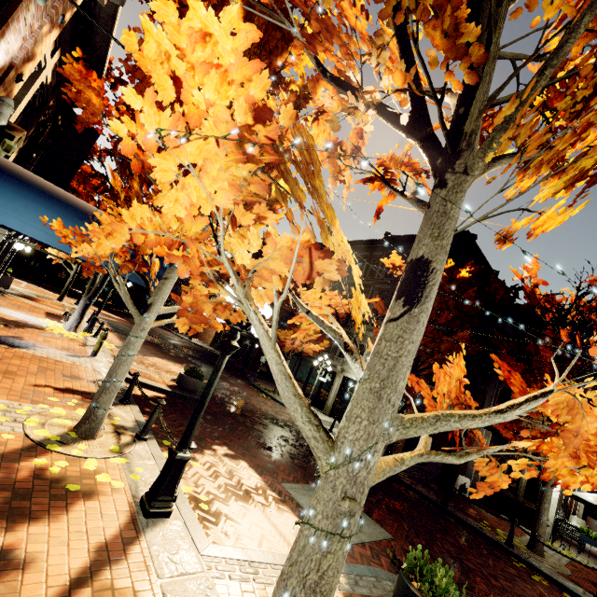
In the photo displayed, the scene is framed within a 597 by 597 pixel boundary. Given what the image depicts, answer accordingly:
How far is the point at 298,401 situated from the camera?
1.73 m

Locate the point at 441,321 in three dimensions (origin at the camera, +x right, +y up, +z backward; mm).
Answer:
(6506, -1038, -13562)

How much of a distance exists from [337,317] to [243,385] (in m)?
17.6

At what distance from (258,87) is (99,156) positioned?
17.2 m

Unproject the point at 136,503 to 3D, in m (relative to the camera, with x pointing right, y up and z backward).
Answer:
(-2.34, -2.97, -4.32)

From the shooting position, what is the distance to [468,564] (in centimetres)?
720

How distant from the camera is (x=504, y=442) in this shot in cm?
2152

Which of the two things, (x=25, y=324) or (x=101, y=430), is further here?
(x=25, y=324)

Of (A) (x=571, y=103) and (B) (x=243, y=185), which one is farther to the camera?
(A) (x=571, y=103)

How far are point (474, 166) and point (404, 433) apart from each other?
1.86 m

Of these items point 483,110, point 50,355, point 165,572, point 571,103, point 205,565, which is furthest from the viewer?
point 50,355

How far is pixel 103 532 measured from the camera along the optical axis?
3.65 metres

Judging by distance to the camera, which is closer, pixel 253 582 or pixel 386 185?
pixel 386 185

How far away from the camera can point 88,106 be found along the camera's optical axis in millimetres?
4902

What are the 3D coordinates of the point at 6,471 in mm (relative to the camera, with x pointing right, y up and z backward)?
(-3855, -2288, -3947)

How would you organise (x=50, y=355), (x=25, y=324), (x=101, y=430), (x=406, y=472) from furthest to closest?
(x=406, y=472)
(x=25, y=324)
(x=50, y=355)
(x=101, y=430)

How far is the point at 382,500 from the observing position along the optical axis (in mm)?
9125

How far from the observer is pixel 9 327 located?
1032 centimetres

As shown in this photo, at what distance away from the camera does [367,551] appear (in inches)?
232

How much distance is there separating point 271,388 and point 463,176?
22244 mm

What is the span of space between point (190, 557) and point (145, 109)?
4.84m

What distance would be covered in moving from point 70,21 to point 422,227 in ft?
24.9

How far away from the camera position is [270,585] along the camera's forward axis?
3.91 meters
